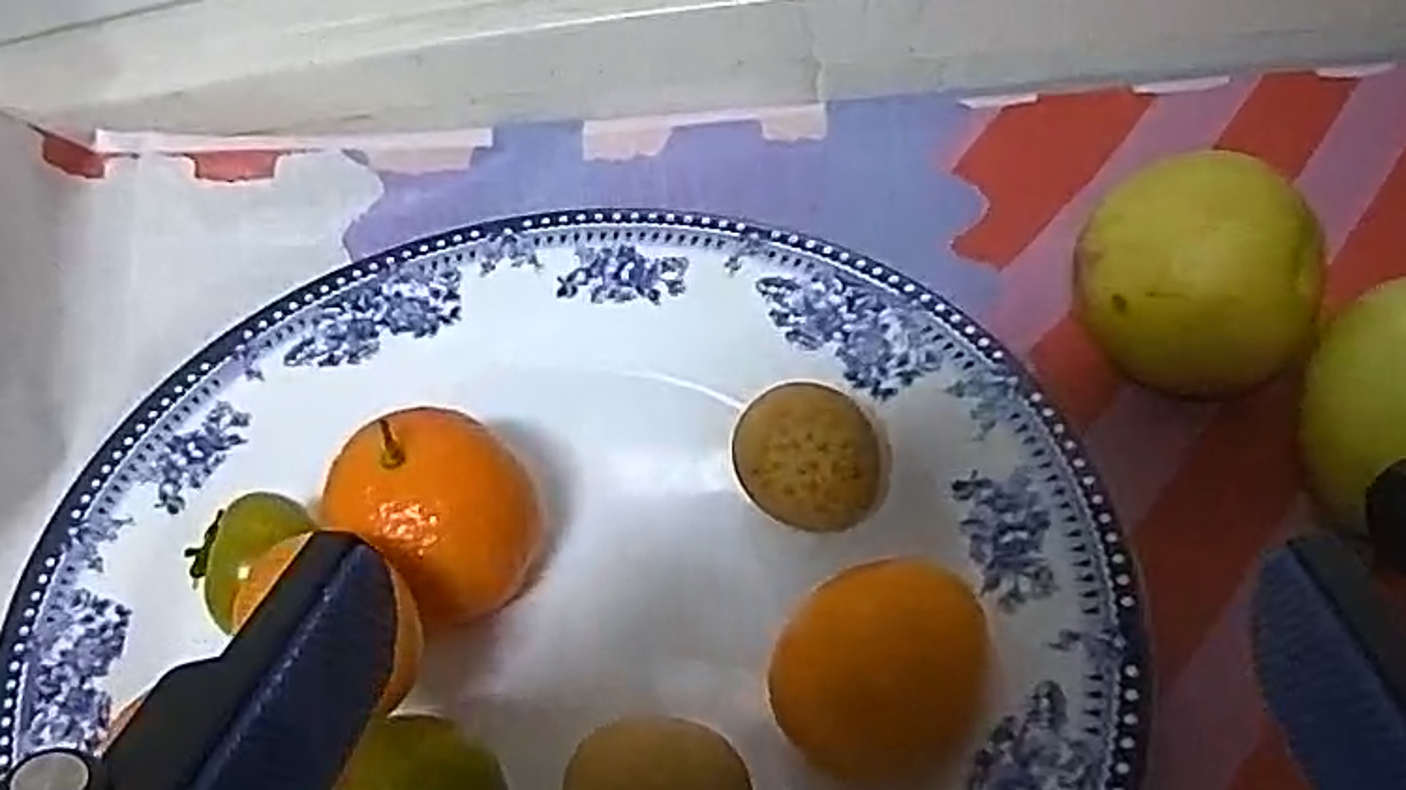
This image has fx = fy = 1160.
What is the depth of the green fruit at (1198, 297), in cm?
21.9
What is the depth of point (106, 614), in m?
0.192
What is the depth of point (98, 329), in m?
0.254
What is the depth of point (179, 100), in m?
0.286
